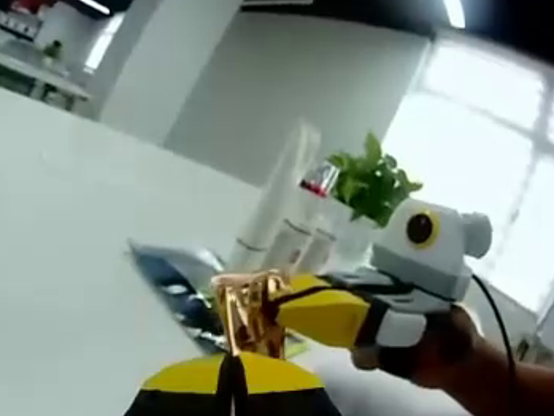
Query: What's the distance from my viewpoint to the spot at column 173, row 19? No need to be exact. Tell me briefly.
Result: Depth: 240 cm.
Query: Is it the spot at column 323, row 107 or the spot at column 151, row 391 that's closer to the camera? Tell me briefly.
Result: Going with the spot at column 151, row 391.
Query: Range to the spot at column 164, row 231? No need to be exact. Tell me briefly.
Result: Its depth is about 38 cm.
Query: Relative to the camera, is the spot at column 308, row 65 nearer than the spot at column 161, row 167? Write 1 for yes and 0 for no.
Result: 0
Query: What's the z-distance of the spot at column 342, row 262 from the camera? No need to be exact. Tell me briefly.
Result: The depth is 87 cm.
